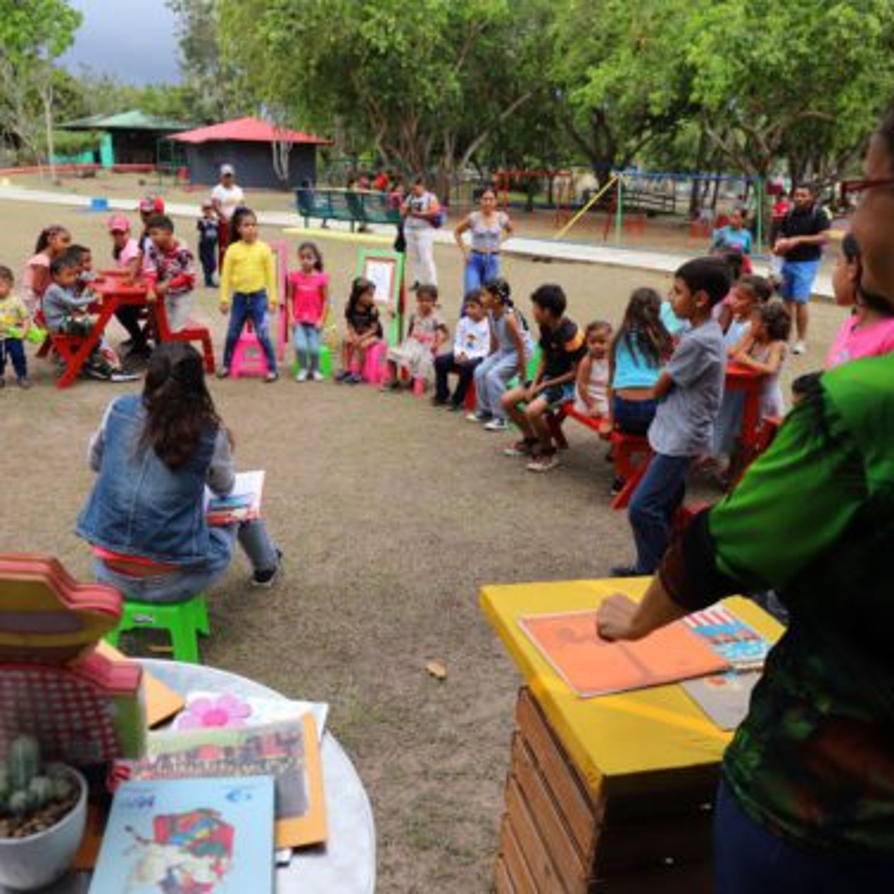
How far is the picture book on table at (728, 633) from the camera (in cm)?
204.7
